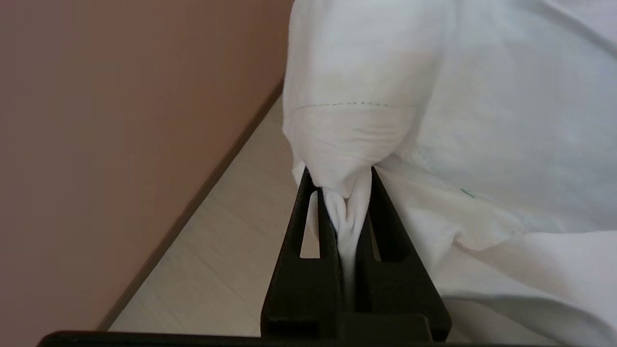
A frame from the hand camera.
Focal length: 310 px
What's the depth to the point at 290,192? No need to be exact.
113 centimeters.
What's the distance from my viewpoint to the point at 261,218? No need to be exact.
115 centimeters.
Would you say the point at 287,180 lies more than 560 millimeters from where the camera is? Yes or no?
Yes.
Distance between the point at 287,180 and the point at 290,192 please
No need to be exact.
5 centimeters.
